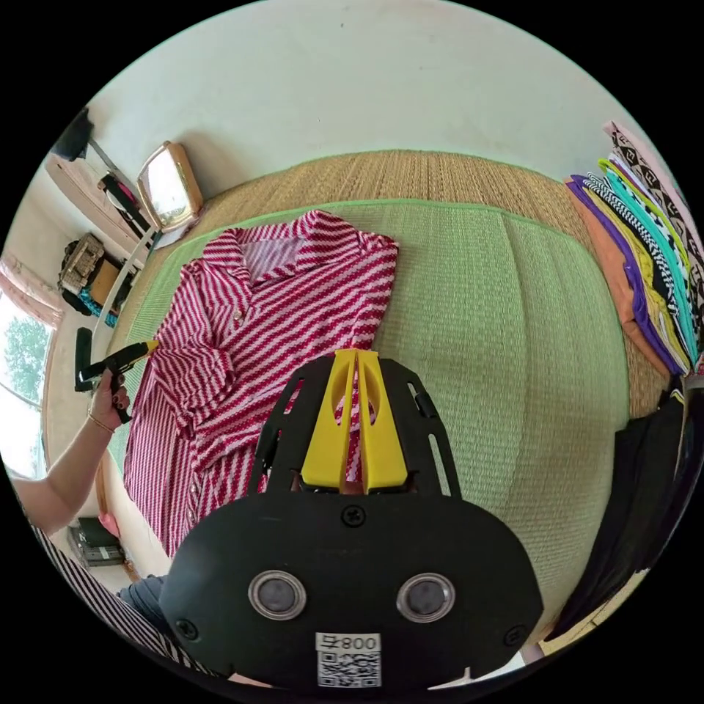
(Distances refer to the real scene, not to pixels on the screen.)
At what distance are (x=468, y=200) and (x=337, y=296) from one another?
24.0cm

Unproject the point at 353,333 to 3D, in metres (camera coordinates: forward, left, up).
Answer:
(0.178, -0.003, 0.022)

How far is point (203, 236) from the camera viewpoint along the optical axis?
1.195 feet

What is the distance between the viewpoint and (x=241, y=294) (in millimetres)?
245

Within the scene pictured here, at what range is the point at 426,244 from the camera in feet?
0.664

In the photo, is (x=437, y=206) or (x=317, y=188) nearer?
(x=437, y=206)

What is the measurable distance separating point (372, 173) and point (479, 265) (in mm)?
263

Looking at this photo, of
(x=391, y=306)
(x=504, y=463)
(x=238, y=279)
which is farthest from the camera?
(x=238, y=279)

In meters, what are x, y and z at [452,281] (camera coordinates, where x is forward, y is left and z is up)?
(0.182, -0.101, 0.077)

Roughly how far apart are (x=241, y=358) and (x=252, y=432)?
0.270 ft

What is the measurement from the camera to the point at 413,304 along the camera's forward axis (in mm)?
186

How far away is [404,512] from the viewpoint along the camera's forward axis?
45 mm

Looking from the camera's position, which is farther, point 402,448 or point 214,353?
point 214,353

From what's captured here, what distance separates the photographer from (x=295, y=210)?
0.284 meters

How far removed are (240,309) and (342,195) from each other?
0.239 metres

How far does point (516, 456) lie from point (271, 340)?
254 mm

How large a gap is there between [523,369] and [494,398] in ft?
0.129

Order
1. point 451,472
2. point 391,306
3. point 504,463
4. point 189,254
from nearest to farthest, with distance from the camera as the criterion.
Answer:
1. point 451,472
2. point 504,463
3. point 391,306
4. point 189,254

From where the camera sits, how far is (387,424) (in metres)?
0.077

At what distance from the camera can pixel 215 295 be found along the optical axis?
10.32 inches

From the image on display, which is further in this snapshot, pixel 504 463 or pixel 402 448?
pixel 504 463

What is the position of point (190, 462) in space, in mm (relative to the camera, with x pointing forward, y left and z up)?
(189, 198, -129)

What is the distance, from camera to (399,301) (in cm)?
19.1
